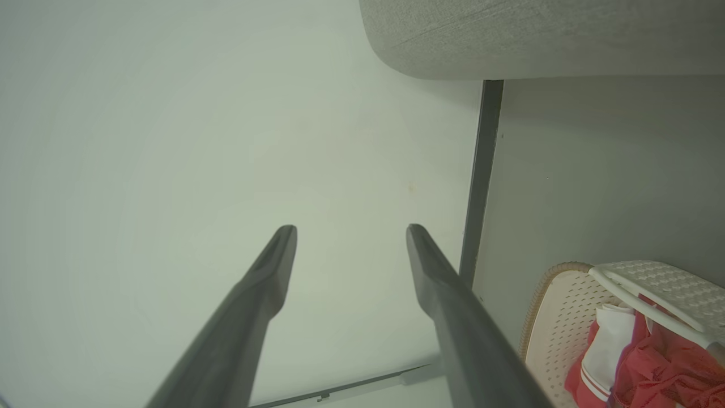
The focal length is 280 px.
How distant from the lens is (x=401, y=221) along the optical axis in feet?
2.224

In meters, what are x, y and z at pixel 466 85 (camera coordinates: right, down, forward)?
(0.215, -0.290, 0.568)

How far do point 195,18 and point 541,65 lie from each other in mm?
503

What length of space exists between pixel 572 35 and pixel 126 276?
0.799 meters

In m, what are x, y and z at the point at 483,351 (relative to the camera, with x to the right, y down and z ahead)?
(0.027, 0.028, 0.062)

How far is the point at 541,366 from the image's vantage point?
452mm

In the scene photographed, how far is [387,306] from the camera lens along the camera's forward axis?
2.614 ft

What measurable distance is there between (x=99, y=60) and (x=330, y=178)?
0.426 metres

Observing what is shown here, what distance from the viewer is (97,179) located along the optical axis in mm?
493

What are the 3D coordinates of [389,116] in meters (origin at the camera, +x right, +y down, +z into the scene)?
(0.055, -0.223, 0.563)

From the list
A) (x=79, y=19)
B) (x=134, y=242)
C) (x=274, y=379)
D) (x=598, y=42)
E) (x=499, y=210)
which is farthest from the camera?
(x=274, y=379)

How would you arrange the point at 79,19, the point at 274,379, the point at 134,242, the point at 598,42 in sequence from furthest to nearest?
the point at 274,379 > the point at 134,242 > the point at 79,19 > the point at 598,42

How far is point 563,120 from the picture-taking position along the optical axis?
1.520 feet

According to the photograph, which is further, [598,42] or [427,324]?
[427,324]

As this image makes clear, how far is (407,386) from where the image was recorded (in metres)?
0.894

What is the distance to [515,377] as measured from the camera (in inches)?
2.18

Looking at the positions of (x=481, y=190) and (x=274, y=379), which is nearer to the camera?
(x=481, y=190)

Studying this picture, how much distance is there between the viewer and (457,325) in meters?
0.070

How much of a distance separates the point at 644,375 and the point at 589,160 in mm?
311

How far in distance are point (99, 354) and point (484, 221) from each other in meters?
1.024

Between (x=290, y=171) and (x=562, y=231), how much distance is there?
1.753 feet

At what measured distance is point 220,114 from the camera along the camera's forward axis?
19.48 inches

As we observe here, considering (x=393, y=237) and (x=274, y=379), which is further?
(x=274, y=379)
